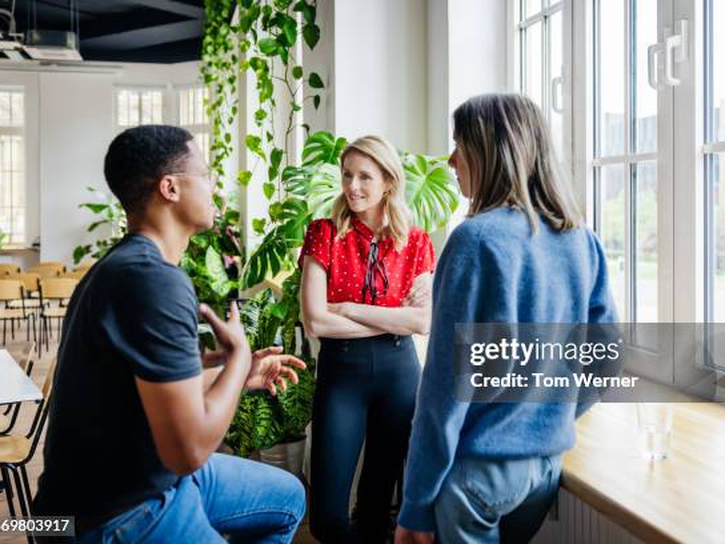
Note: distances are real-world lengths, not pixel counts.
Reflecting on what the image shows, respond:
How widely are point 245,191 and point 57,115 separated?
7.29m

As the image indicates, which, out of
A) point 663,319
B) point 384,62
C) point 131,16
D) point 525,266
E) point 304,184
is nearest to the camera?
point 525,266

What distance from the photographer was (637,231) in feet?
8.28

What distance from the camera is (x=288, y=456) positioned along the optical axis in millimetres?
3975

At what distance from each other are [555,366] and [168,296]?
0.75m

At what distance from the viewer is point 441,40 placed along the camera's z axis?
11.1ft

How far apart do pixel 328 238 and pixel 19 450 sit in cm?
179

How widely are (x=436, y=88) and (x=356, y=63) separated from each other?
1.27 ft

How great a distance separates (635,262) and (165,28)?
1014cm

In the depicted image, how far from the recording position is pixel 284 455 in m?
3.96

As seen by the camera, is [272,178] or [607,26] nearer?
[607,26]

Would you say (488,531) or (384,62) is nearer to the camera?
(488,531)

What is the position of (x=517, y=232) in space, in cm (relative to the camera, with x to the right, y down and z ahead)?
(28, -7, 139)

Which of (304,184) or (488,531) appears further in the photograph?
(304,184)

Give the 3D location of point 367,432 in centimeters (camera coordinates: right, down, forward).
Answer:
(2, 51, 244)

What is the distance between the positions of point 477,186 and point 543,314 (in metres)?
0.28

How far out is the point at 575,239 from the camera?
4.80 feet

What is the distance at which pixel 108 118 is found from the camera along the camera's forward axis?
13196 millimetres

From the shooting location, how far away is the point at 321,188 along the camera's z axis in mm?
2989

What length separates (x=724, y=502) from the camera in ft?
4.66

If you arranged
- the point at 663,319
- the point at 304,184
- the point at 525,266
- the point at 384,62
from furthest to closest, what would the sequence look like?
1. the point at 384,62
2. the point at 304,184
3. the point at 663,319
4. the point at 525,266

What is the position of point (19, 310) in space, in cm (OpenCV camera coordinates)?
(-377, 42, 851)

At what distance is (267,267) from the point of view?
3.50 m
